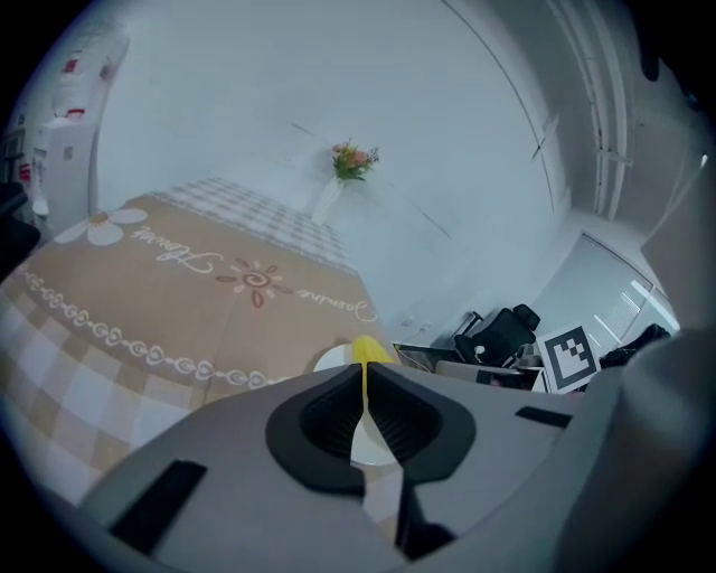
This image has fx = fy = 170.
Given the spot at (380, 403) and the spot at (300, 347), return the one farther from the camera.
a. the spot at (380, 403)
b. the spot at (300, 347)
b
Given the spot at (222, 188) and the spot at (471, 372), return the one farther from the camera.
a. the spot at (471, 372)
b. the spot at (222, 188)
b
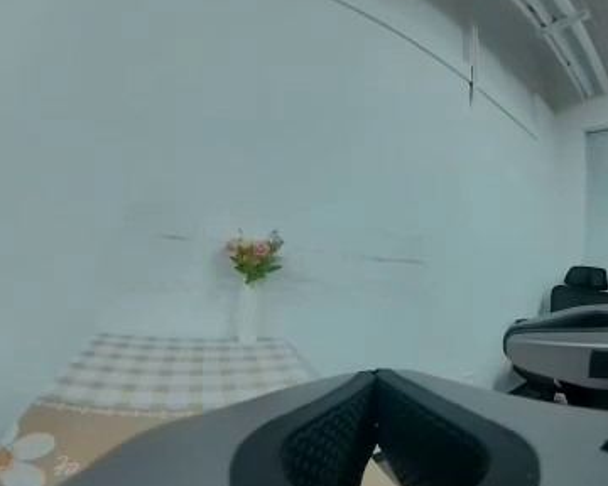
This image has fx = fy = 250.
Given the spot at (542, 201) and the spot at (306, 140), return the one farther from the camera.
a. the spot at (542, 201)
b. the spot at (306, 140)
a
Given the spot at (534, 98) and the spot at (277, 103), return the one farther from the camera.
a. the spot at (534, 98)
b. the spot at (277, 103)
a
